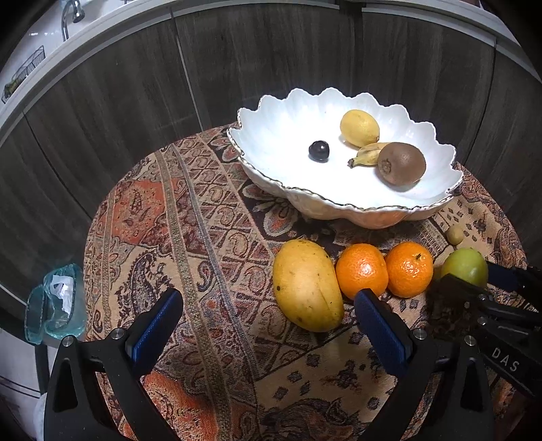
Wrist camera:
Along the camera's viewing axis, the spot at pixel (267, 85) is 0.41m out.
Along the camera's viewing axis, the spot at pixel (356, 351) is 0.13m out.
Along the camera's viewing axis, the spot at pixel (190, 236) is 0.21m out.
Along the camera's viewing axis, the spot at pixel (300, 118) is 0.29m out.
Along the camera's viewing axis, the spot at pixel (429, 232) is 0.18m out.
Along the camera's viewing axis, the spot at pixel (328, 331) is 0.14m out.
